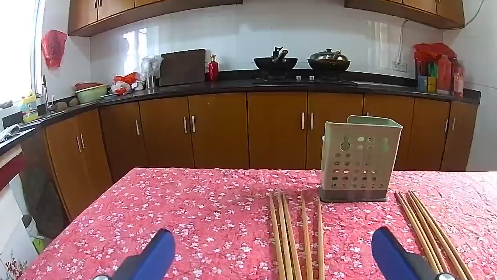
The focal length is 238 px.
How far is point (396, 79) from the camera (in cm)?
193.0
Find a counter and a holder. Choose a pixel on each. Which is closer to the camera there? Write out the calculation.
Counter: at (224, 89), depth ≈ 140.6 cm
Holder: at (358, 162), depth ≈ 38.4 cm
Compare the depths: 38.4 < 140.6
Answer: holder
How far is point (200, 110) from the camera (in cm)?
144.4
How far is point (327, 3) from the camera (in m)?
1.684
